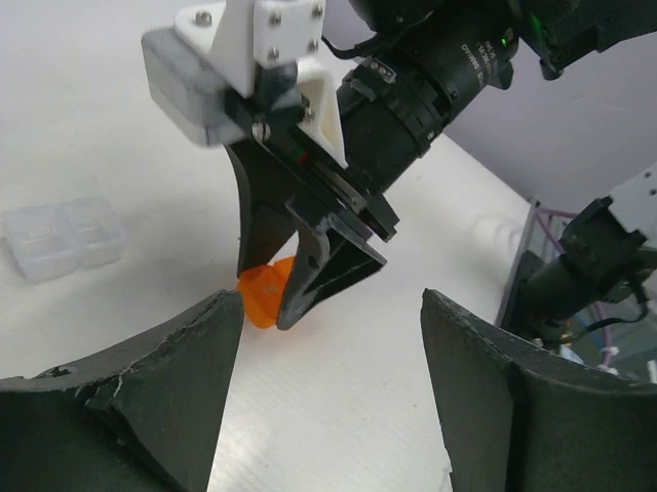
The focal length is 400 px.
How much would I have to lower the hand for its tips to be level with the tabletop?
5.3 in.
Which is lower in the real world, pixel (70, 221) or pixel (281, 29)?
Pixel (70, 221).
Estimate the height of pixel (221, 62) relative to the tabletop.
7.2 in.
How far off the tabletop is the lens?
9.5 in.
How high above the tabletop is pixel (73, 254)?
0.7 in.
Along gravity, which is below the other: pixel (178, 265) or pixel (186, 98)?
Pixel (178, 265).
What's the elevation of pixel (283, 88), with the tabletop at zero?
7.2 in.
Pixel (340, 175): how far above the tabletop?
5.9 in.
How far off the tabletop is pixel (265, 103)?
6.9 in.
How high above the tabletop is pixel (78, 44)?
0.0 in.
